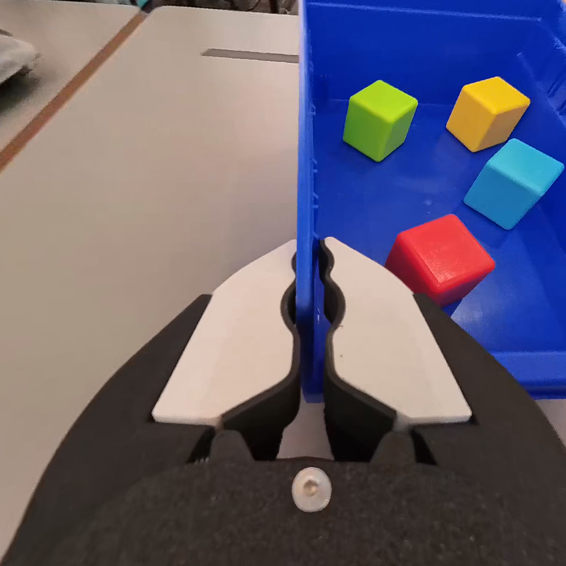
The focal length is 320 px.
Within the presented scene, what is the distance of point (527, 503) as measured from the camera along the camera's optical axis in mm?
49

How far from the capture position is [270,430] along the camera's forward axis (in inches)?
2.98

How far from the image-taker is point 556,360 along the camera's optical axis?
0.12m

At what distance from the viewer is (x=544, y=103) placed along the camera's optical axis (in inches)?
8.93

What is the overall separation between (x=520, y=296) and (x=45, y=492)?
24.3 cm

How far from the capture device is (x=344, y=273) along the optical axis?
10.2cm

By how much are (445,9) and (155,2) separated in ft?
10.32

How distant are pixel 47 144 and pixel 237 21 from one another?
38.0 cm

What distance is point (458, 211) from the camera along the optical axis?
0.23 m

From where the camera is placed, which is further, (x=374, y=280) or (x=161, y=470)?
(x=374, y=280)

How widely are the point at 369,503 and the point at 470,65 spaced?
357 millimetres

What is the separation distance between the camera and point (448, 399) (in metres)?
0.06

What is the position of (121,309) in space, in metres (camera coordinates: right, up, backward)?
(-0.112, -0.018, -0.246)

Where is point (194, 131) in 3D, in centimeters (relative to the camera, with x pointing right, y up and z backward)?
(-9.4, 16.9, -36.1)

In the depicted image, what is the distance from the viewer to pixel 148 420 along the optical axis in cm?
6.7

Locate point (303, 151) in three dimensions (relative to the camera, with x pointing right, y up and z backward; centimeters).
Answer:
(1.0, 5.5, -13.0)

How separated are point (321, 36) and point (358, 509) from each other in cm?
32.2

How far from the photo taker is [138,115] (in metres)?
0.38

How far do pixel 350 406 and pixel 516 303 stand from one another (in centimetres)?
18.9

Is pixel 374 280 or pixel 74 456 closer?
pixel 74 456
